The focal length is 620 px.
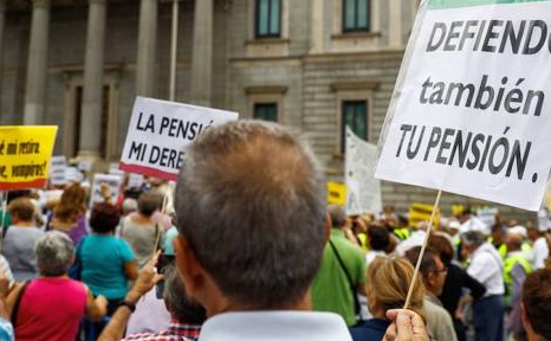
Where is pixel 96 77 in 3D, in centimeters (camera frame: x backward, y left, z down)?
(-2521, 744, -385)

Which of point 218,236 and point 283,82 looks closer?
point 218,236

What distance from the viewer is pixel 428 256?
461cm

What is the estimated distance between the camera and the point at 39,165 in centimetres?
558

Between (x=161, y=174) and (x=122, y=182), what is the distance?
370 inches

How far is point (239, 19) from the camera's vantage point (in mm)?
26906

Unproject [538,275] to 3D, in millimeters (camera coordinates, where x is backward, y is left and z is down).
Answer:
(-3141, -1312, 522)

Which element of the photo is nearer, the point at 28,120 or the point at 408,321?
the point at 408,321

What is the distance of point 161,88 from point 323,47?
7471 millimetres

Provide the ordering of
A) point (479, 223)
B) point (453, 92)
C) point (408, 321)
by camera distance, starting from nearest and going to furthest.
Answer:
point (408, 321), point (453, 92), point (479, 223)

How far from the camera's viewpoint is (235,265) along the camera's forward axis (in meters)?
1.21

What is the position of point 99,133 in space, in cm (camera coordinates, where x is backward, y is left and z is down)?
(-2584, 745, -158)

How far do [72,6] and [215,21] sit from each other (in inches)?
308

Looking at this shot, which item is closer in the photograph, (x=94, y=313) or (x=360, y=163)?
(x=94, y=313)

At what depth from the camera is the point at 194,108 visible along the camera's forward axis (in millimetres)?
5721

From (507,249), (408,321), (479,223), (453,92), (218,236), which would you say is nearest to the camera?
(218,236)

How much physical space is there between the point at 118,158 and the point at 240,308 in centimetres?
2713

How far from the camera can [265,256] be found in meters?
1.21

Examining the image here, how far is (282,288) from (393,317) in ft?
4.08

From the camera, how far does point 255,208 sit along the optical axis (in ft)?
3.90

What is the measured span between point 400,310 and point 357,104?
23.9 metres

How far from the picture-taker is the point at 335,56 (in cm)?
2557

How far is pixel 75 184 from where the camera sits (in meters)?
6.50
